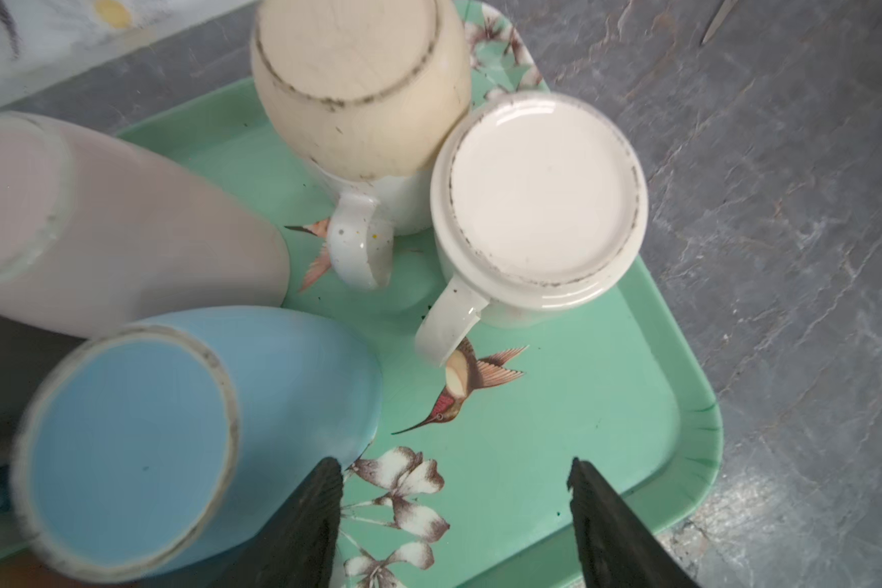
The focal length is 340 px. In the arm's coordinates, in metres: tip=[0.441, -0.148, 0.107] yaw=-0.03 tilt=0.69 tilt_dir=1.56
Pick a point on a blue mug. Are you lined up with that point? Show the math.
Blue mug: pixel (183, 420)
Spot straight below the gripper: (458, 422)
Gap right in the image ~ -0.071 m
Gap up in the image ~ 0.016 m
Image right, in the arm's axes = (cos(yaw), sin(yaw)) = (cos(-0.03), sin(-0.03)) = (1.000, -0.030)
Image up, in the arm's axes = (-sin(yaw), cos(yaw)) = (0.030, 1.000)
Move = gap right * image right + gap up * image up = -0.071 * (1.000, -0.030) + 0.016 * (0.030, 1.000) = (-0.071, 0.018) m
New position = tip + move = (0.441, -0.148) + (-0.071, 0.018) = (0.370, -0.130) m
Distance to move = sqrt((-0.071)**2 + 0.018**2) = 0.073 m
Lined up (within 0.02 m)? 0.073 >= 0.02, so no
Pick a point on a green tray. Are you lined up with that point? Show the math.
Green tray: pixel (612, 399)
Spot straight below the gripper: (458, 422)
Gap right in the image ~ 0.084 m
Gap up in the image ~ 0.011 m
Image right, in the arm's axes = (cos(yaw), sin(yaw)) = (cos(-0.03), sin(-0.03)) = (1.000, -0.030)
Image up, in the arm's axes = (-sin(yaw), cos(yaw)) = (0.030, 1.000)
Move = gap right * image right + gap up * image up = 0.084 * (1.000, -0.030) + 0.011 * (0.030, 1.000) = (0.084, 0.008) m
New position = tip + move = (0.441, -0.148) + (0.084, 0.008) = (0.525, -0.140) m
Distance to move = sqrt(0.084**2 + 0.008**2) = 0.084 m
Lined up (within 0.02 m)? 0.084 >= 0.02, so no
